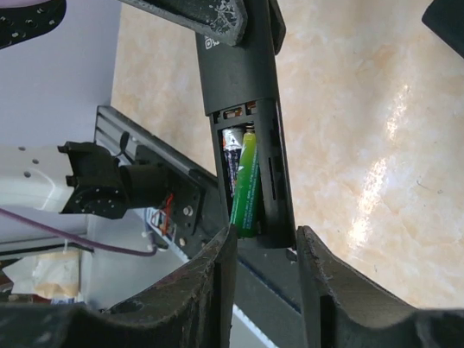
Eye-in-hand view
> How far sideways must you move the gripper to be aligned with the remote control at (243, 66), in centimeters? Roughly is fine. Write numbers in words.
left by one centimetre
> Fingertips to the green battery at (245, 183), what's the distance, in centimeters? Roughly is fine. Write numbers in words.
two centimetres
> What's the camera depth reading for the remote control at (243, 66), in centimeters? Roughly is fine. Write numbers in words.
fifteen centimetres
